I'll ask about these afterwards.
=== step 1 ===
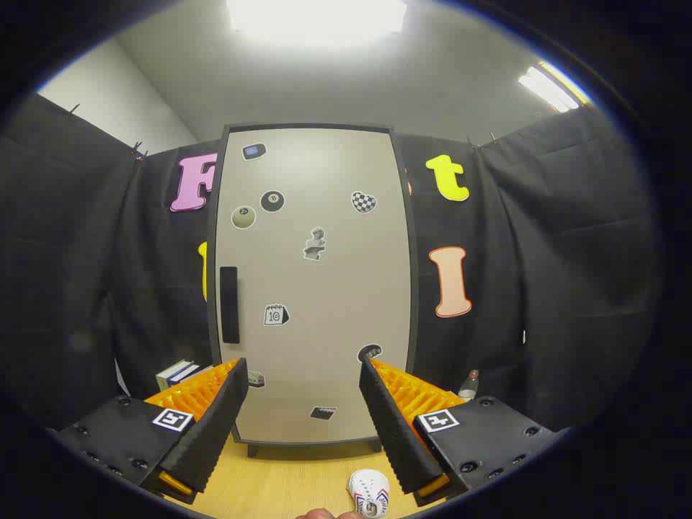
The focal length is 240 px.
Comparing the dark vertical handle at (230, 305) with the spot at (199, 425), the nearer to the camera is the spot at (199, 425).
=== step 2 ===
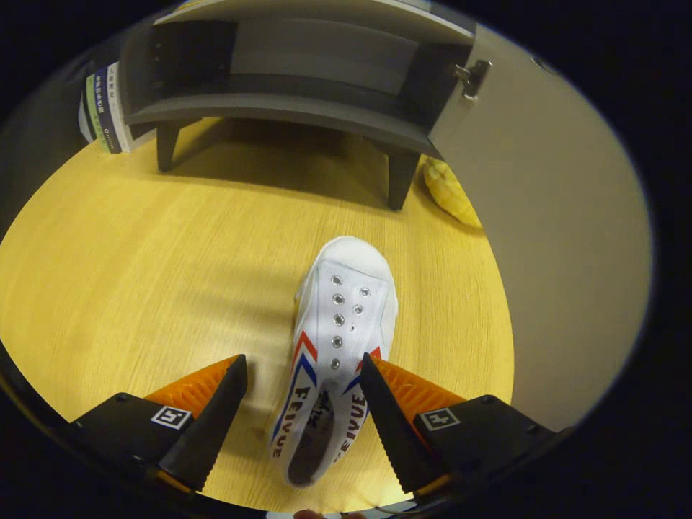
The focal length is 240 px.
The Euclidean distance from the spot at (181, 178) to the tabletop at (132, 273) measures 151 millimetres.
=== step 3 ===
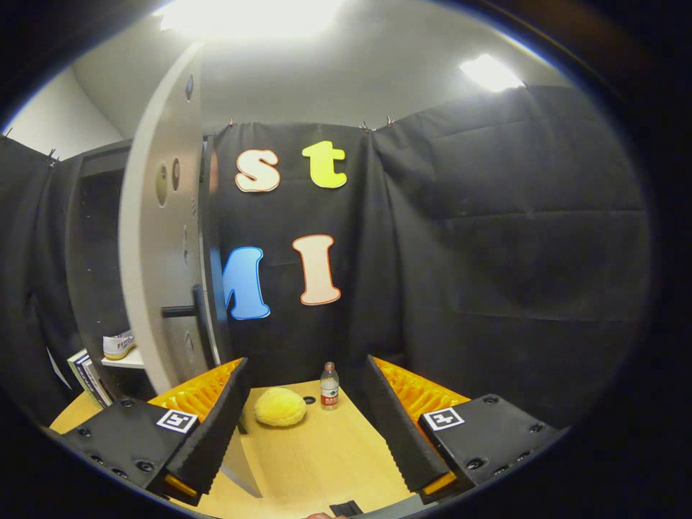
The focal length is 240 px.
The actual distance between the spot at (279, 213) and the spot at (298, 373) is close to 816 millimetres.
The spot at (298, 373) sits 938 millimetres from the camera.
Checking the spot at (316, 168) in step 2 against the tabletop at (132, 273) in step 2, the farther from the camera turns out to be the spot at (316, 168) in step 2.
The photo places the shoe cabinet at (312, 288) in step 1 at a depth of 409 millimetres.
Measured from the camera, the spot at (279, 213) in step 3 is 947 millimetres away.
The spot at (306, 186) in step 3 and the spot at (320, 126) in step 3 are 425 millimetres apart.
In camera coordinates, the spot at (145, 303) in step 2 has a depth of 145 millimetres.
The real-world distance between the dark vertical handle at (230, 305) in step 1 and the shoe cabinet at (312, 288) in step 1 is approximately 150 millimetres.
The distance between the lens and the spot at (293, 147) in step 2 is 296 millimetres.
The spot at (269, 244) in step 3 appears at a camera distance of 927 millimetres.
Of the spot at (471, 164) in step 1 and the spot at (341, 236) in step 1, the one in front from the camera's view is the spot at (341, 236) in step 1.
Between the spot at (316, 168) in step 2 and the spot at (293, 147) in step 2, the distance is 65 millimetres.
